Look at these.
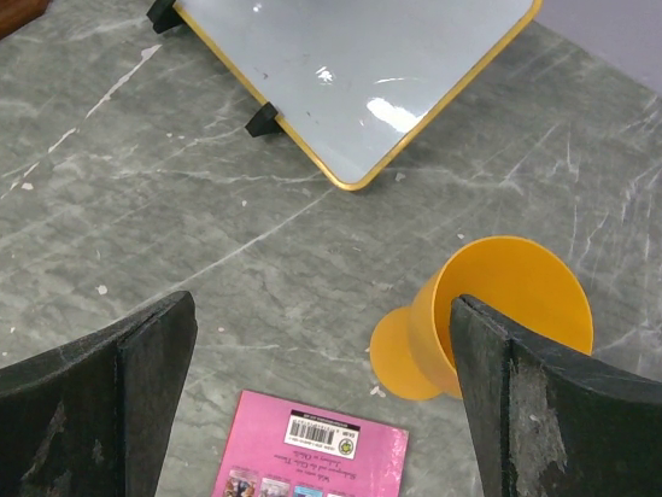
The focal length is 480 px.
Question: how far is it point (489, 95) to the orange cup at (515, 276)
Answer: 27.6 cm

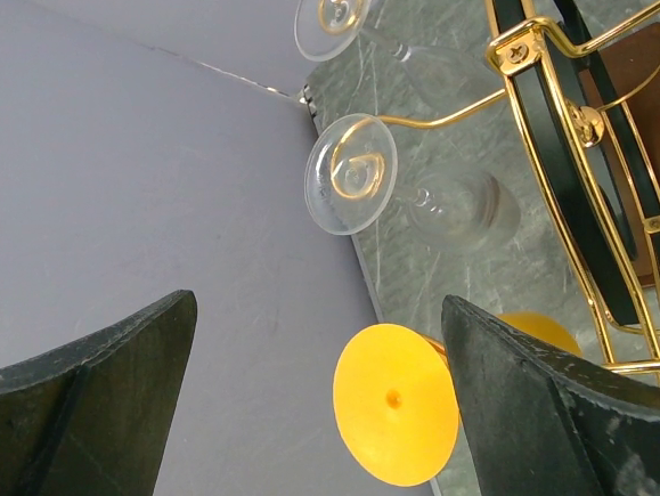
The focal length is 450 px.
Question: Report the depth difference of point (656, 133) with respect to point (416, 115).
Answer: -18.7 cm

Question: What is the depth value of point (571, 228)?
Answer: 16.9 cm

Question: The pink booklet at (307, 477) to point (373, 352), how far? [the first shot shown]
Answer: 10.3 cm

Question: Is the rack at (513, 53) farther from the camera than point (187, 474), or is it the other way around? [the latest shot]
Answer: Point (187, 474)

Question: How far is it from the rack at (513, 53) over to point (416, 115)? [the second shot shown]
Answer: 39.7 cm

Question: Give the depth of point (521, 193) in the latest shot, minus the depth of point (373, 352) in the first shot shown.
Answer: 8.1 cm

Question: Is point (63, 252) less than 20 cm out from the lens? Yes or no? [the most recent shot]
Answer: No

